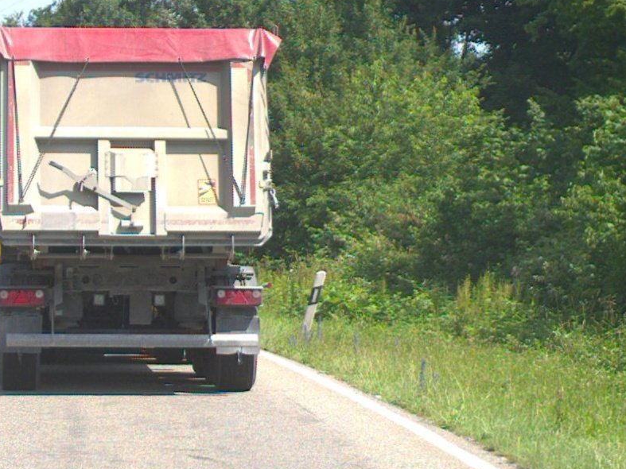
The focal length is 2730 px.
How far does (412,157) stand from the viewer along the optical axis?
63.7m

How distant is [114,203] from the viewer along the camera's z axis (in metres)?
24.0

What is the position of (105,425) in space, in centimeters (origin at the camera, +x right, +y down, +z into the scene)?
(-159, 146, 2090)

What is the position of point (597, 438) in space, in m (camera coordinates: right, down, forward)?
(1.96, 1.39, 18.86)

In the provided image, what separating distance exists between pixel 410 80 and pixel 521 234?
18.0 metres

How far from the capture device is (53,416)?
21.8 meters

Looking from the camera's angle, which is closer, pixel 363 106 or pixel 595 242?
pixel 595 242

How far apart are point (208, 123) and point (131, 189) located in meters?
0.96

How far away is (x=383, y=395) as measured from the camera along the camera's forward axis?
2494 centimetres

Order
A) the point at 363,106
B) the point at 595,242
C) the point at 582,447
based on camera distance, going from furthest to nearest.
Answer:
the point at 363,106, the point at 595,242, the point at 582,447

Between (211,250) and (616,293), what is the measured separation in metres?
12.9

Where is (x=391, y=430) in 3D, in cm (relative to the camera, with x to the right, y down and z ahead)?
(60, 148, 2074)

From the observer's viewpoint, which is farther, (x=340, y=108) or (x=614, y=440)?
(x=340, y=108)

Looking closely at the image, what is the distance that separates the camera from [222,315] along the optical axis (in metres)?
24.8

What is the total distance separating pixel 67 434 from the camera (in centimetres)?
2004

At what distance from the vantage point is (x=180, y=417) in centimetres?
2193

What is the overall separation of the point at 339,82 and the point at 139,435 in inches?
2084

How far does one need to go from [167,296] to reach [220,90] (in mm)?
1933

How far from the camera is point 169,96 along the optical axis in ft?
80.2

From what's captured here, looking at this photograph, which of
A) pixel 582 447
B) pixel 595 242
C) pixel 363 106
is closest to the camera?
pixel 582 447

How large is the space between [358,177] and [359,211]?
6.91 ft

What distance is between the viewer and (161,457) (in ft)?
59.4
